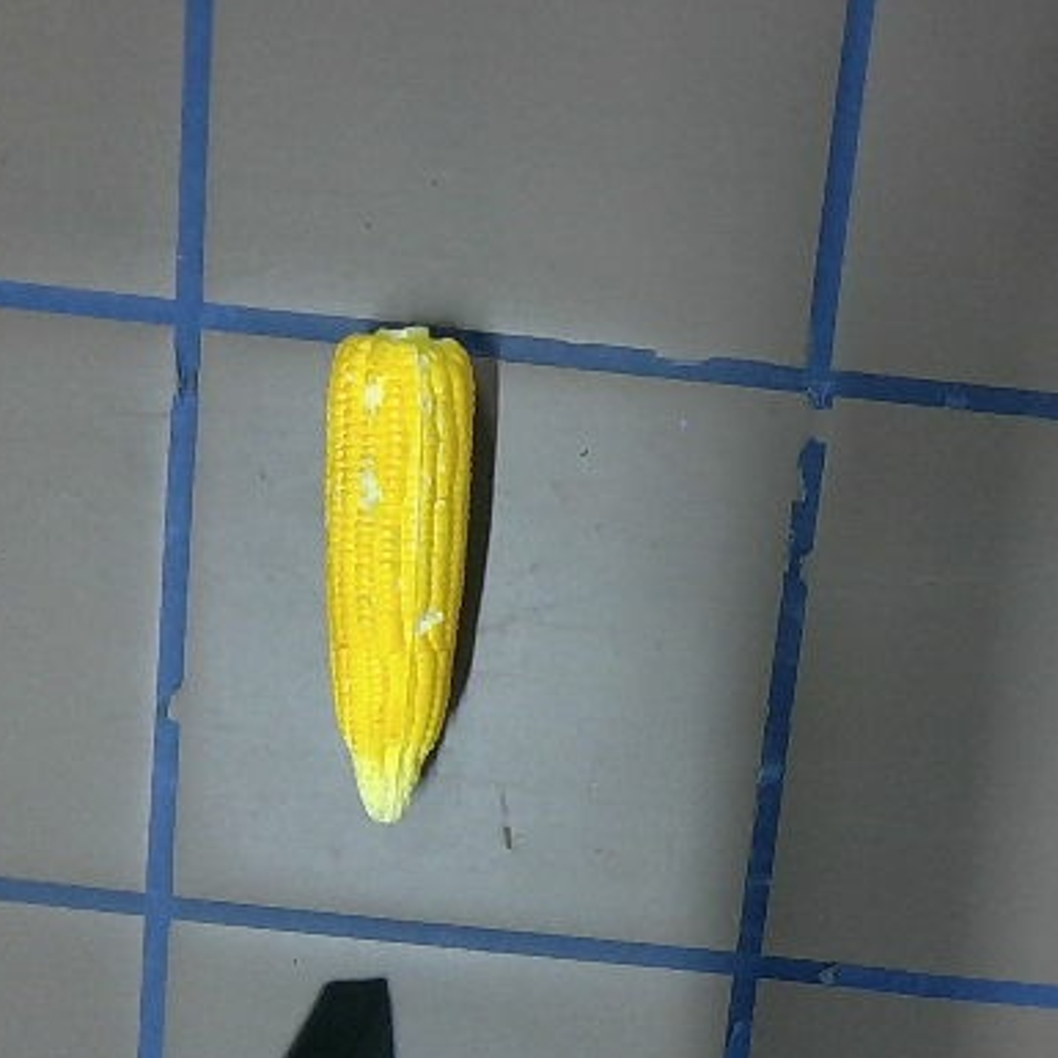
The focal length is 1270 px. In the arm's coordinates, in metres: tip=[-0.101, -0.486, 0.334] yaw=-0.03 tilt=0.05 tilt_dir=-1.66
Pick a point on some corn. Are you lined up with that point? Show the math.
Corn: at (399, 383)
Where the gripper would land: (707, 561)
Error right in the image ≈ -0.108 m
Error up in the image ≈ 0.072 m
Image right, in the arm's axes = (cos(yaw), sin(yaw)) = (cos(-0.03), sin(-0.03)) = (1.000, -0.030)
Image up, in the arm's axes = (-sin(yaw), cos(yaw)) = (0.030, 1.000)
Move = error right × image right + error up × image up = -0.108 × (1.000, -0.030) + 0.072 × (0.030, 1.000) = (-0.106, 0.075) m
Goal = tip + move = (-0.101, -0.486) + (-0.106, 0.075) = (-0.207, -0.411) m
Length of the move = √((-0.106)² + 0.075²) = 0.130 m
Lined up (within 0.02 m)? 0.130 ≥ 0.02, so no
